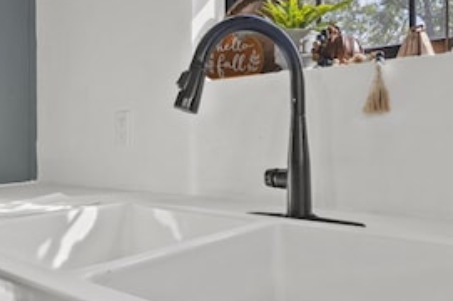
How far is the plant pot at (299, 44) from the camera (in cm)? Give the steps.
Endpoints: (288, 27), (288, 66)
Physical size ≈ 9.6 cm
Apparent size = 66 - 27 = 39 px
Focal length ≈ 500 px
Depth = focal length × physical size / apparent size = 500 × 9.6 / 39 = 123.1 cm
